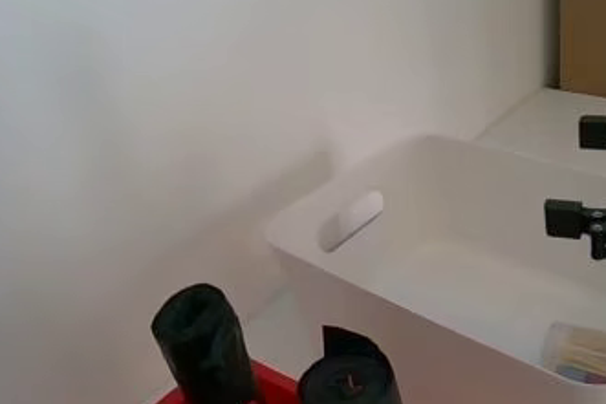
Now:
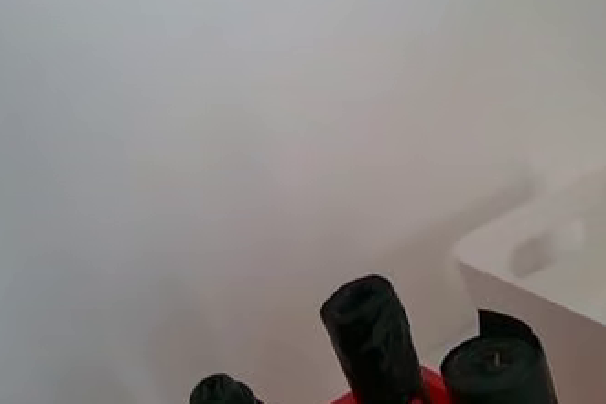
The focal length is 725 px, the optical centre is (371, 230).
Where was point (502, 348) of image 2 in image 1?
[353, 369]
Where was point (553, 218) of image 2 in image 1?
[357, 193]
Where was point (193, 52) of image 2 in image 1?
out of view
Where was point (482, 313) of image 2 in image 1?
[326, 329]
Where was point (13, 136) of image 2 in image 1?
out of view
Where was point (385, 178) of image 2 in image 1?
[189, 158]
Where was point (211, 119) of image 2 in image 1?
out of view
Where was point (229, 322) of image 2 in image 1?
[28, 326]
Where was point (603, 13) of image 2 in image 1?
out of view
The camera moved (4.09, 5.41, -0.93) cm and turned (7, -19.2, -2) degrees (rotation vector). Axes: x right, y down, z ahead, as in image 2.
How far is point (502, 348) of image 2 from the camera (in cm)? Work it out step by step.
Same point in image 1: (353, 369)
Lens distortion: small
Without the rotation = (353, 369) rotated by (-7, 19.2, 2) degrees = (600, 477)
Shift in y = 477 − 348 = 129 px
Pixels from centre = 477 − 230 = 247 px
Depth = (focal length × move down − pixels from centre × move ahead) / shift = (725 × 5.41 − 247 × (-0.93)) / 129 = (3922.25 − (-229.71)) / 129 = 4151.96 / 129 = 32.2 cm
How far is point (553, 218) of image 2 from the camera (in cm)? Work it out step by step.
Same point in image 1: (357, 193)
Lens distortion: small
Without the rotation = (357, 193) rotated by (-7, 19.2, 2) degrees = (608, 287)
Shift in y = 287 − 218 = 69 px
Pixels from centre = 287 − 230 = 57 px
Depth = (focal length × move down − pixels from centre × move ahead) / shift = (725 × 5.41 − 57 × (-0.93)) / 69 = (3922.25 − (-53.01)) / 69 = 3975.26 / 69 = 57.6 cm
